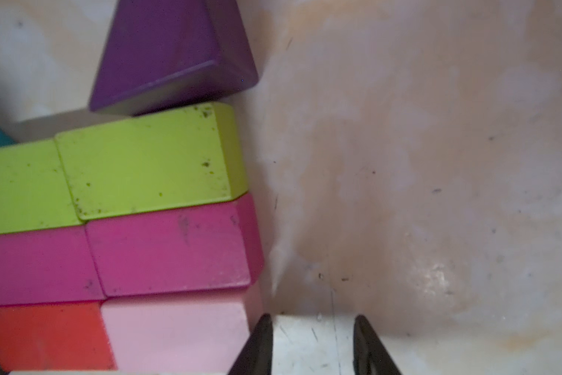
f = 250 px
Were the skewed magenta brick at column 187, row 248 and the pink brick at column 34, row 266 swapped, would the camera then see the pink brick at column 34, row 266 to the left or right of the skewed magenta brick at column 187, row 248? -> right
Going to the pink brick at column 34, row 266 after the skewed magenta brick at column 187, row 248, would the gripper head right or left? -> left
